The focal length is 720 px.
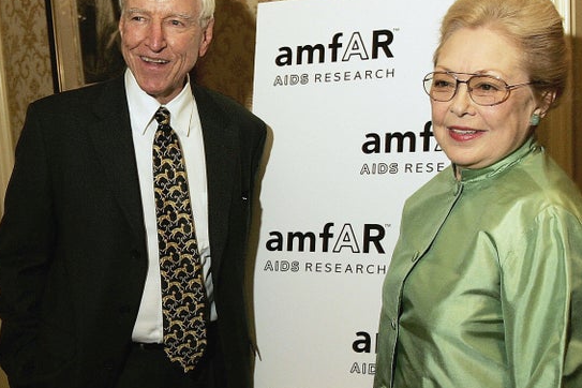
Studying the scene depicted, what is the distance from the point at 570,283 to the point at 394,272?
14.1 inches

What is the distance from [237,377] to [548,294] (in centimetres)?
104

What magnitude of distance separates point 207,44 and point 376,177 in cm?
57

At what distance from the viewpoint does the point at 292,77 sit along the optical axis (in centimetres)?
190

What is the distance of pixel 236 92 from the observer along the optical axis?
2456 millimetres

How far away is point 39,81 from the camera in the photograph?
313cm

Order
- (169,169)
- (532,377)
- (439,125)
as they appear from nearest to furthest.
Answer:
(532,377)
(439,125)
(169,169)

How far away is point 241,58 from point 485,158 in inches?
53.8

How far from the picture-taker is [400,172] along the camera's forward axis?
5.73ft

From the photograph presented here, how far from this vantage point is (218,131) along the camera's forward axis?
6.24ft

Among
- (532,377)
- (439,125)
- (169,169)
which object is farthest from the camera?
(169,169)

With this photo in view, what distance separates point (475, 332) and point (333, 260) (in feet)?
2.29

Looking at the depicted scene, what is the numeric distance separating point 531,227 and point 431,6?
2.53 feet

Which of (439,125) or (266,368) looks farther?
(266,368)

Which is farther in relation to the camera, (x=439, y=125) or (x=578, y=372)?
(x=439, y=125)

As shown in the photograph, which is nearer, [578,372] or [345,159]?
[578,372]

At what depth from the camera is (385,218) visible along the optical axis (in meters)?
1.77

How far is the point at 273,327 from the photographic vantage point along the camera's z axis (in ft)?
6.30

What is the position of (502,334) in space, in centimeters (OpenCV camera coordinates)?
(34, 23, 116)

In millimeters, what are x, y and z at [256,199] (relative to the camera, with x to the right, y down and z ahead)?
(-93, 16, 1966)

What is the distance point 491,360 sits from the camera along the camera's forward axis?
1150 millimetres

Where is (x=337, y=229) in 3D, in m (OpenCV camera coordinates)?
(0.12, 0.09, 1.83)

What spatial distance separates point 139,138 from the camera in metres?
1.84
